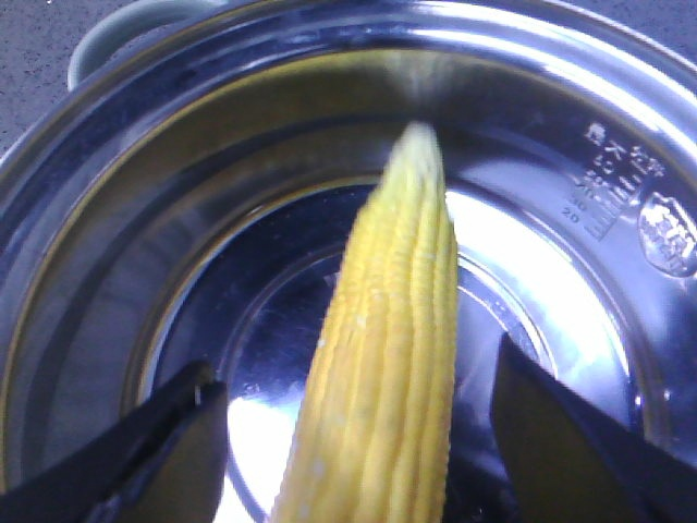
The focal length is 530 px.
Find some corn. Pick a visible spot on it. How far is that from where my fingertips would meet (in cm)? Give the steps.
Where the fingertips would meet: pixel (358, 395), depth ≈ 11.7 cm
Corn: pixel (368, 449), depth ≈ 12.5 cm
Ahead = object depth - fingertip depth = 12.5 - 11.7 = 0.8 cm
Right of the fingertips ≈ 0.2 cm
Down from the fingertips ≈ 1.4 cm
Total distance = √(ahead² + right² + down²) = √(0.8² + 0.2² + 1.4²) = 1.6 cm
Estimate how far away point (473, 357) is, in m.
0.210
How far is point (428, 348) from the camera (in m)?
0.141
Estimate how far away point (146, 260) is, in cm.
19.2
